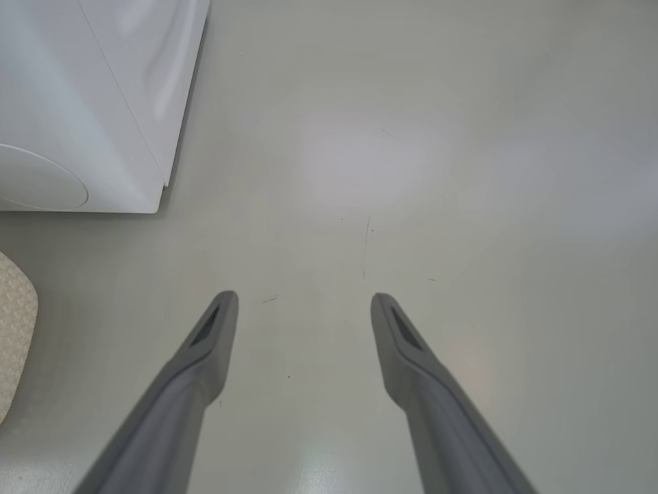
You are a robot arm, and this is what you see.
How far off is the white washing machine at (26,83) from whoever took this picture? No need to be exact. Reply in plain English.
In this image, the depth of the white washing machine at (26,83) is roughly 19 cm.
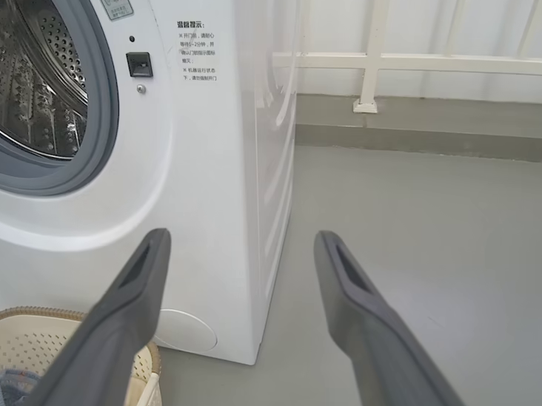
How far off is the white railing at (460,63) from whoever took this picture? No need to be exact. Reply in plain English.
In this image, the depth of the white railing at (460,63) is roughly 99 cm.
